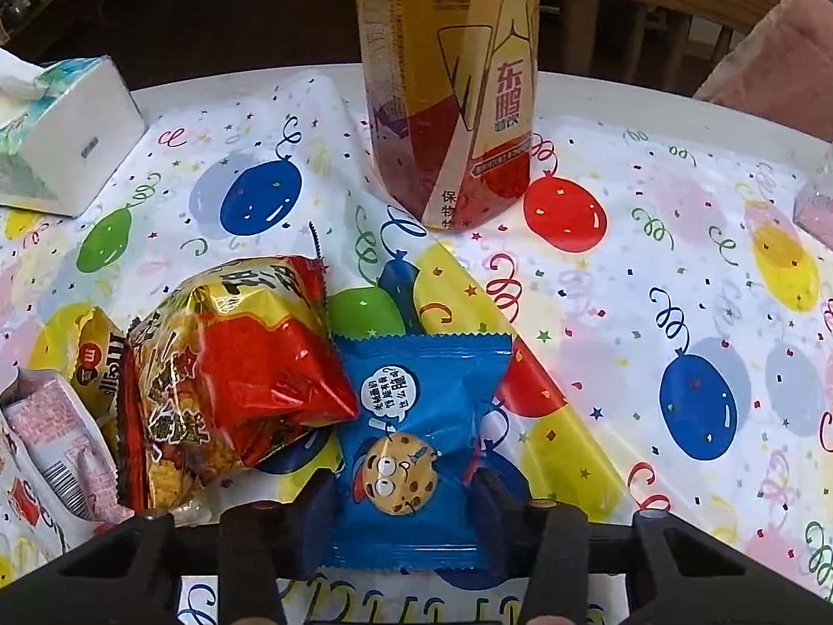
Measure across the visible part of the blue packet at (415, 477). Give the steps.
Physical span ≈ 8.0 cm
Opposite edges: (411, 569), (423, 334)
Apparent span = √((423 - 411)² + (569 - 334)²) = 235 px
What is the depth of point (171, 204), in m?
0.26
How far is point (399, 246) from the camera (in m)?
0.21
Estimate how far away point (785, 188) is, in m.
0.23
